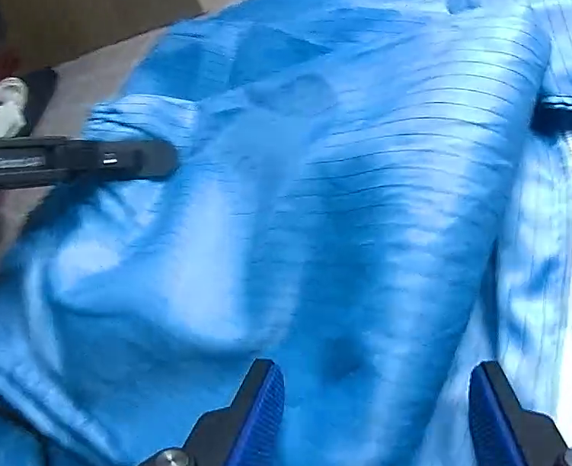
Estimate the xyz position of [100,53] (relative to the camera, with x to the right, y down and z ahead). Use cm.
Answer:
(-21.4, -19.7, 46.8)

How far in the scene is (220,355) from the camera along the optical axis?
14.3cm

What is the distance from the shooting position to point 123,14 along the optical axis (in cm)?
40.0

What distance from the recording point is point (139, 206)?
193mm

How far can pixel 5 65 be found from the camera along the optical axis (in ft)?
1.452

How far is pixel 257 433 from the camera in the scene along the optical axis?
0.318 ft

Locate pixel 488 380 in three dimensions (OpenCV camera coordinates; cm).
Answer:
(4.6, 3.5, 9.8)

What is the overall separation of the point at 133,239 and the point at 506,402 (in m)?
0.148

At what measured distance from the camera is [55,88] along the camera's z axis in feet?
1.600

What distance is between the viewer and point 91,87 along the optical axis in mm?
426

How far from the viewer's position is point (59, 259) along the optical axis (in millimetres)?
183

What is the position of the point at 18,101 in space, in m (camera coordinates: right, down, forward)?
(-0.297, -0.141, 0.437)

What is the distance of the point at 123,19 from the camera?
40.7 cm
